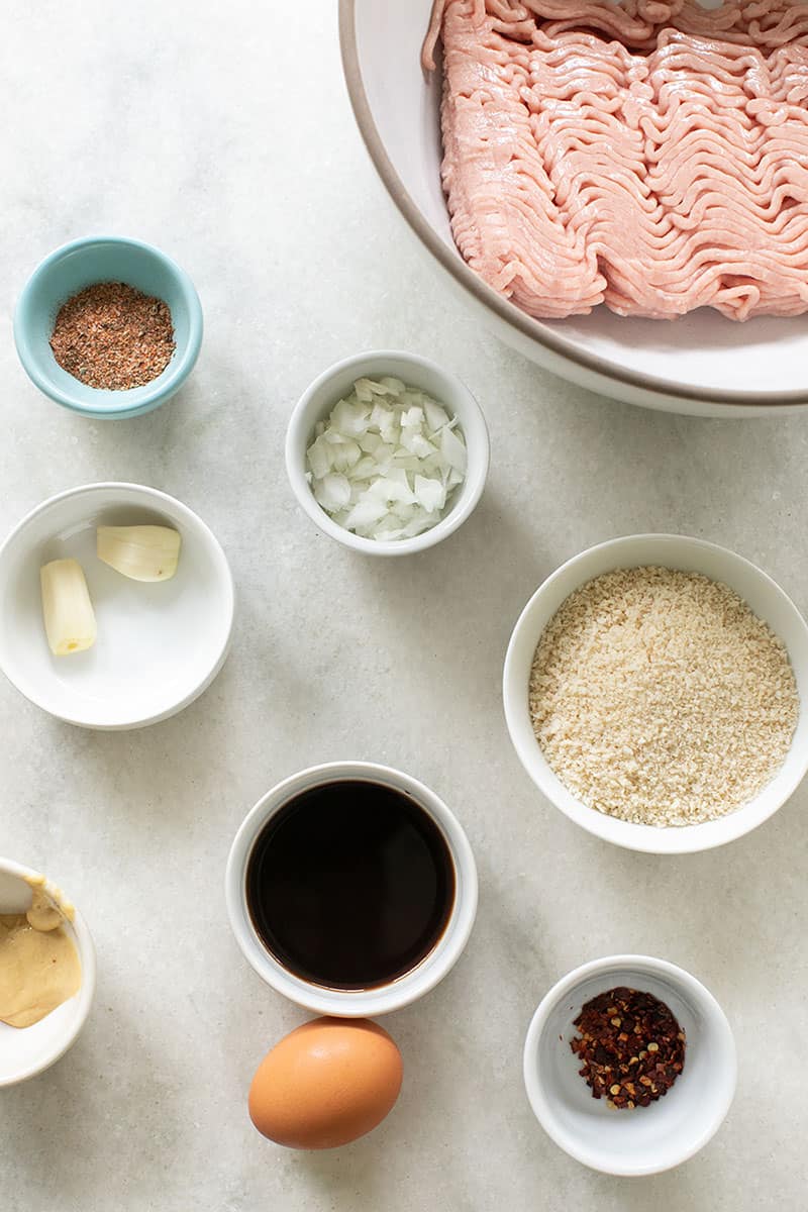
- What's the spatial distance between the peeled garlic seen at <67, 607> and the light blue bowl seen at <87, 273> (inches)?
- 4.9in.
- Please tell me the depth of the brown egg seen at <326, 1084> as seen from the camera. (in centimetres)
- 55.3cm.
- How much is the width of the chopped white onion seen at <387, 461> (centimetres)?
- 5.7cm.
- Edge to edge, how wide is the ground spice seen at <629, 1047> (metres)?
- 0.041m.
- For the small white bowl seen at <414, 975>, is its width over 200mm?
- Nope.
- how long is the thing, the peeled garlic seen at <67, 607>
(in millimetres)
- 34mm.
